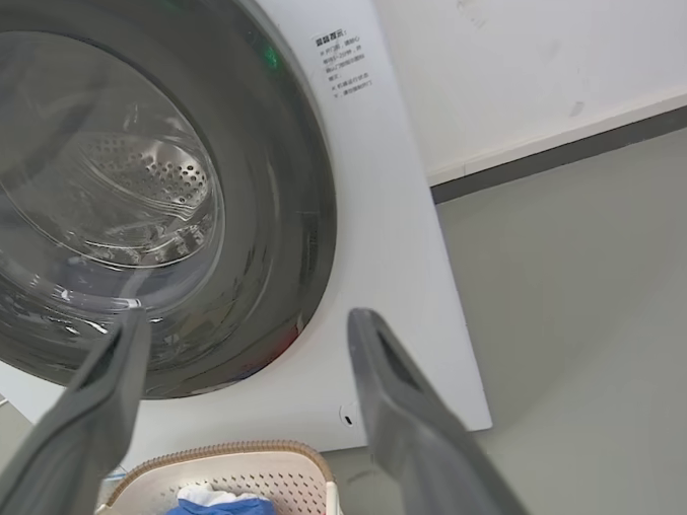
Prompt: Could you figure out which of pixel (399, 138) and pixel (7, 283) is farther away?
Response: pixel (7, 283)

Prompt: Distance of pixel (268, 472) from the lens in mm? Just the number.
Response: 584

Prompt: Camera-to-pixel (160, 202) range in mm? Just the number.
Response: 491

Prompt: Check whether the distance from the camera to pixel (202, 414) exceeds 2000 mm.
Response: no

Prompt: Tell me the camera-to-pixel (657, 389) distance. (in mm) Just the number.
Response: 662

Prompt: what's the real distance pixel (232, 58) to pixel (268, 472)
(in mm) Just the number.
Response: 466

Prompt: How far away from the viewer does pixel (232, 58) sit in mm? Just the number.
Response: 338

